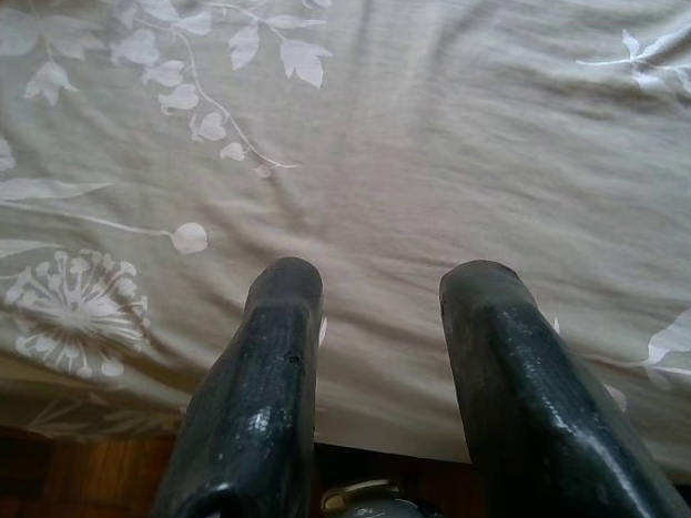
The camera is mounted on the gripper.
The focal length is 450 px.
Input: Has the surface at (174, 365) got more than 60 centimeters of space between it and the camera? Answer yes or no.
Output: No.
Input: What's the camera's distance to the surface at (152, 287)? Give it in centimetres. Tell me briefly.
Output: The surface at (152, 287) sits about 27 centimeters away.
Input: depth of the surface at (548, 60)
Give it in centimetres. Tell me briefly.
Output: Somewhere near 32 centimeters.
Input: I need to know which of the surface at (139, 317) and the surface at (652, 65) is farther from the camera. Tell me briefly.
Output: The surface at (652, 65), by depth.
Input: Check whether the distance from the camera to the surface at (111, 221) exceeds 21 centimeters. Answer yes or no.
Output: Yes.
